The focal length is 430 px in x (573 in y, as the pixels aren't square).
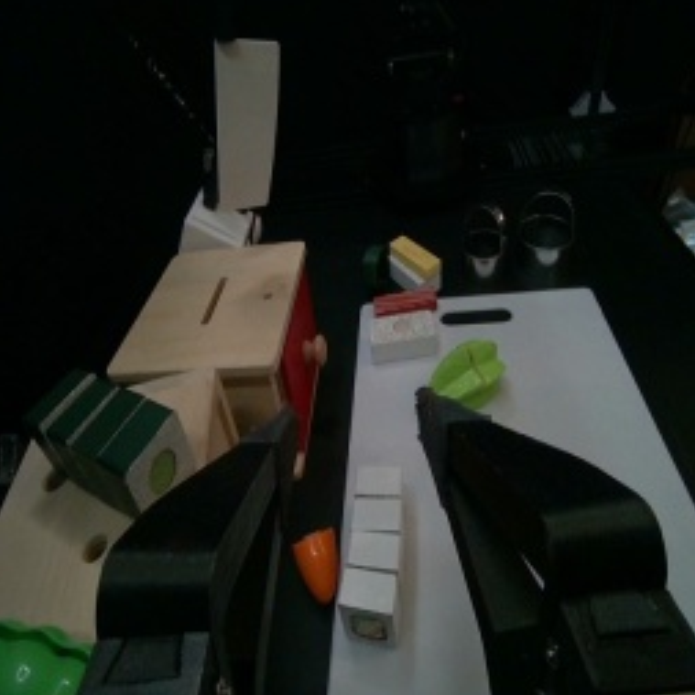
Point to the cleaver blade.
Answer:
(251, 119)

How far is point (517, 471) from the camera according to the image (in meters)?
0.090

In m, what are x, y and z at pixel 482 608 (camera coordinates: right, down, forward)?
(0.033, 0.048, 0.105)

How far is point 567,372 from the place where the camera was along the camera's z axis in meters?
0.400

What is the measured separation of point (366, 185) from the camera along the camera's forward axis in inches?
27.45

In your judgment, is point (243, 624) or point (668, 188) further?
point (668, 188)

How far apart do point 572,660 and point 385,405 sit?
0.335 metres

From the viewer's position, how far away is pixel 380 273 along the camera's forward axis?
52.6cm

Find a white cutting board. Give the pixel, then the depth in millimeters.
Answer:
(561,366), 405 millimeters

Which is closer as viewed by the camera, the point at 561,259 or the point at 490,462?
the point at 490,462

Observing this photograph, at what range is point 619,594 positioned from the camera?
72 mm

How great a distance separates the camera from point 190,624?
7.0cm

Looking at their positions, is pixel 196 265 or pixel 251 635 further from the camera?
pixel 196 265

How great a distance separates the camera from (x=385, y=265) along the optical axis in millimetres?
530

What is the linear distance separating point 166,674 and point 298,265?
1.095 feet

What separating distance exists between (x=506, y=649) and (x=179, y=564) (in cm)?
7.6

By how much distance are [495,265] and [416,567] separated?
300 millimetres

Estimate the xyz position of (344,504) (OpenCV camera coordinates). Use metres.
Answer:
(-0.002, 0.095, 0.344)

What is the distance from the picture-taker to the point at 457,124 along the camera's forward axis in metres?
0.606
